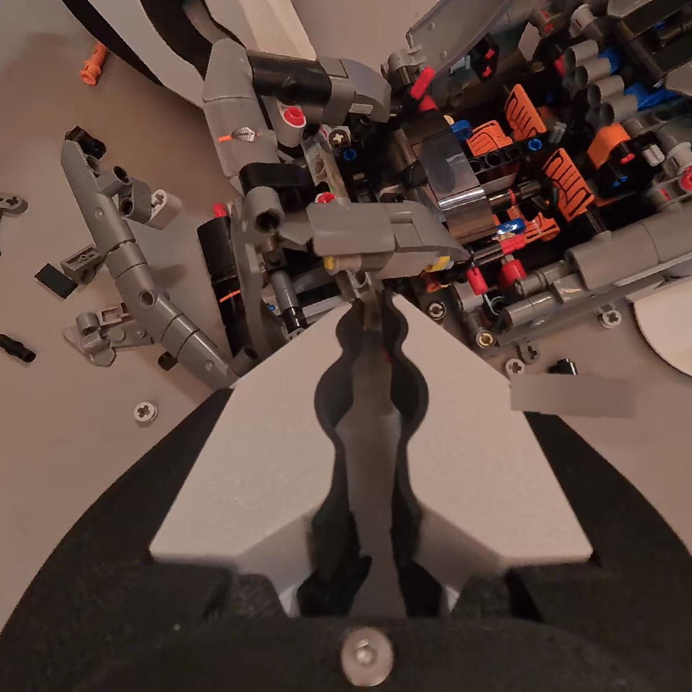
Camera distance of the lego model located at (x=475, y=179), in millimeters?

148 millimeters

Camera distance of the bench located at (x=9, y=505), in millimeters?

173 millimeters

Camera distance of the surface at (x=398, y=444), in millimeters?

171 millimeters

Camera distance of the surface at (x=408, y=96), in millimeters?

160 millimeters

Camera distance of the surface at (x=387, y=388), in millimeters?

177 millimeters

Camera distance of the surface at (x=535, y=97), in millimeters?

166 millimeters

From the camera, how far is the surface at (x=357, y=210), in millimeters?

127 millimeters

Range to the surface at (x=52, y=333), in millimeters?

193 millimeters

